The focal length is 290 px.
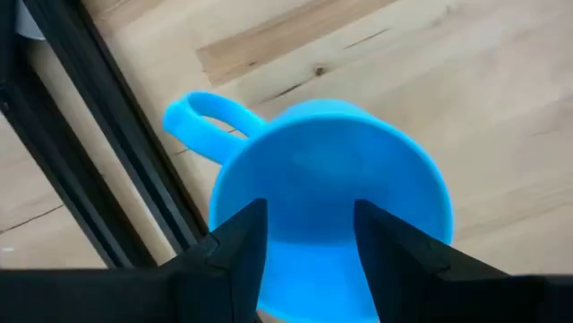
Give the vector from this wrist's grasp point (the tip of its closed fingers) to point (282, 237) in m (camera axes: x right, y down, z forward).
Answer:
(-0.013, 0.014, 0.020)

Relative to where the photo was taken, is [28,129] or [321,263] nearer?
[321,263]

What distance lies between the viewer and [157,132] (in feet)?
0.625

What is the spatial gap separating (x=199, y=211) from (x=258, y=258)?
0.128 metres

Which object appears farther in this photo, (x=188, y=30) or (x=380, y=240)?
(x=188, y=30)

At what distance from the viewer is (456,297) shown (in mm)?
53

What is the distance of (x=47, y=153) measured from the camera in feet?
0.603

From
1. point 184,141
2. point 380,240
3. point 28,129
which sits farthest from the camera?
point 28,129

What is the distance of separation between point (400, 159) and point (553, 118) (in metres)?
0.133

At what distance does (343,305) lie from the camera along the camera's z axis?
0.370 feet

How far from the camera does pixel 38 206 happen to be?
20.3 cm

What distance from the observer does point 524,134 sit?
0.171 m

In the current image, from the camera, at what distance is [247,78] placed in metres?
0.176

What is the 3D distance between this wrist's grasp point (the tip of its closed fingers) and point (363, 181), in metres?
0.024

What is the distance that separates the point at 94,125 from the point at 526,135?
0.272 metres

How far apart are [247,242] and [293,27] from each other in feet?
0.442

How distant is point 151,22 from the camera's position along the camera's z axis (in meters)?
0.171

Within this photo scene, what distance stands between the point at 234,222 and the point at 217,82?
0.119 metres

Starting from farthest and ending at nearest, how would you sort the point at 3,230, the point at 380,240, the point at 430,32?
the point at 3,230 → the point at 430,32 → the point at 380,240

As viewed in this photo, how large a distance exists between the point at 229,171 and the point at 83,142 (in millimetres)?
151

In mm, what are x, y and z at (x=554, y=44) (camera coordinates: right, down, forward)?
(145, -65, 157)

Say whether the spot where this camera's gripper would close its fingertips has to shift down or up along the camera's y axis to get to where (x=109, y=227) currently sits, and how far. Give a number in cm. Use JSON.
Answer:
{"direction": "down", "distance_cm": 2.5}

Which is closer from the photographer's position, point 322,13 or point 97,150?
point 322,13

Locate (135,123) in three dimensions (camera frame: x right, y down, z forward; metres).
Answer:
(-0.095, -0.025, 0.180)

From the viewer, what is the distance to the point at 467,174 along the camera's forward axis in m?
0.181

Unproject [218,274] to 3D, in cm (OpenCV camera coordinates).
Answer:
(-1.4, 2.2, 5.6)

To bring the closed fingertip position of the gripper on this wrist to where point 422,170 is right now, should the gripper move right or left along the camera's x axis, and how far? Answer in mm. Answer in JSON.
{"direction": "right", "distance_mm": 35}
